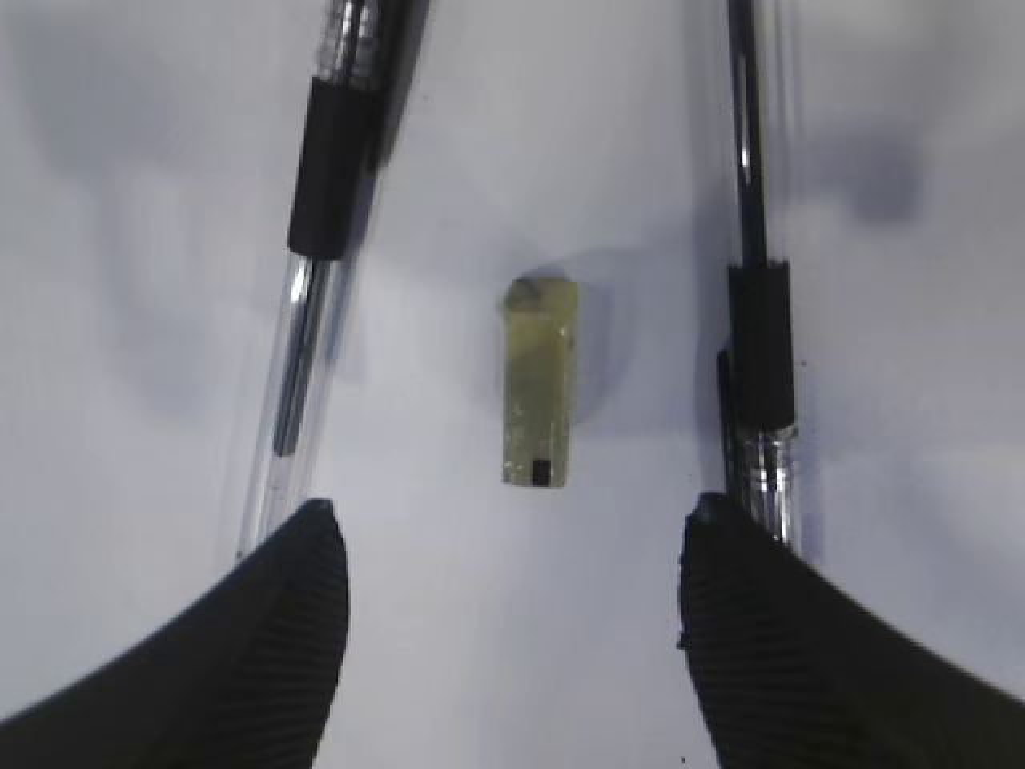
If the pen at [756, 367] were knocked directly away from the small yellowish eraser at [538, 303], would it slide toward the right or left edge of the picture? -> Right
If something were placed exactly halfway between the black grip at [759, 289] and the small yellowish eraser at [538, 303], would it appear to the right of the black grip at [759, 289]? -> No
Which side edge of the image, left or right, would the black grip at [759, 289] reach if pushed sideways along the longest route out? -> Left
